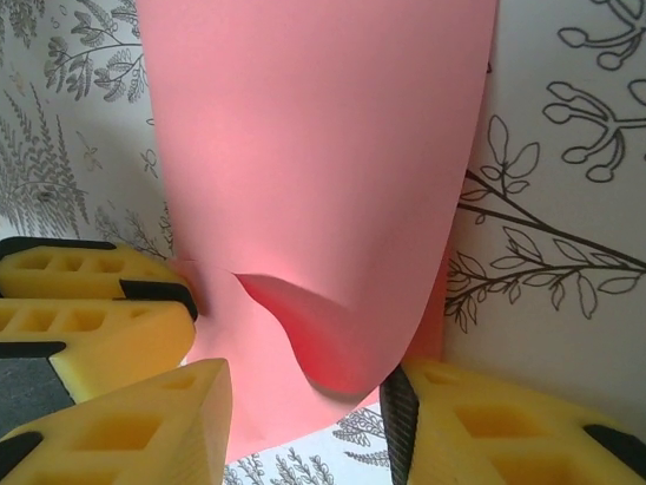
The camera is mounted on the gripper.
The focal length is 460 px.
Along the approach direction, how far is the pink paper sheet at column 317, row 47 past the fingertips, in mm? 28 mm.
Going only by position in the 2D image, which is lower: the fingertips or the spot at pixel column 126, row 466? The spot at pixel column 126, row 466.
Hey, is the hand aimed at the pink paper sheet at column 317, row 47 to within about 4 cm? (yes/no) No.
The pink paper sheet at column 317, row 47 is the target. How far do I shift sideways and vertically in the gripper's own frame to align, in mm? 2 mm to the right, 60 mm up.
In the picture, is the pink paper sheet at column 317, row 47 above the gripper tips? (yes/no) Yes.
